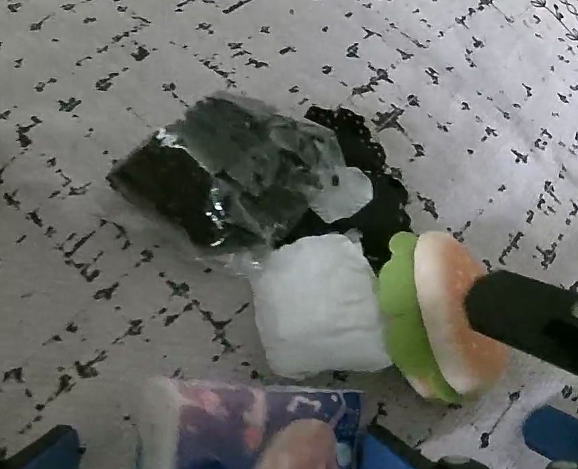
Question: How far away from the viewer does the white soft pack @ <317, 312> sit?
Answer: 0.149 m.

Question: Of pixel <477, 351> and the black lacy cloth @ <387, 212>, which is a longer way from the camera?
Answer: The black lacy cloth @ <387, 212>.

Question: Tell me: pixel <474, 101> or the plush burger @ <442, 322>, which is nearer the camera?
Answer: The plush burger @ <442, 322>.

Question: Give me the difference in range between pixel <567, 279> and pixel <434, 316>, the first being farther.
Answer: 0.064 m.

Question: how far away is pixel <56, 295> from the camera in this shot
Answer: 0.162 m.

